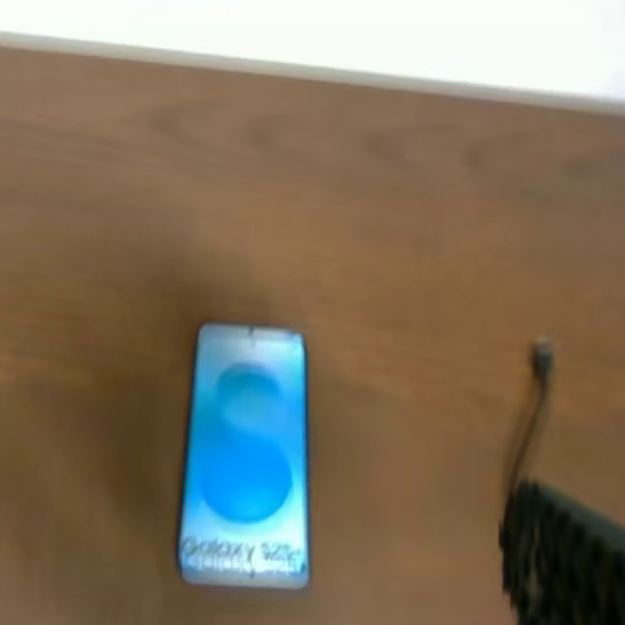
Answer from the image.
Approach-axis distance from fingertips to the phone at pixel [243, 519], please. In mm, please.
169 millimeters

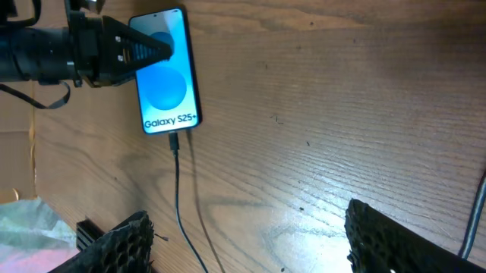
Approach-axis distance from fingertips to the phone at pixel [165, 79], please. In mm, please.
248 millimeters

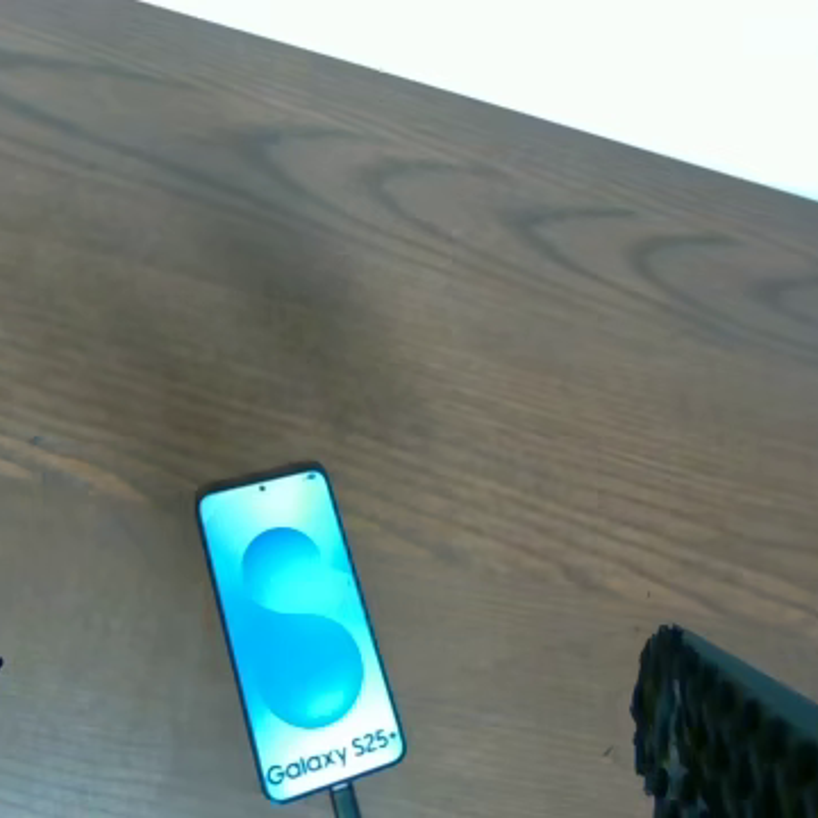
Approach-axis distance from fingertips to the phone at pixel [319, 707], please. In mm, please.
195 millimeters

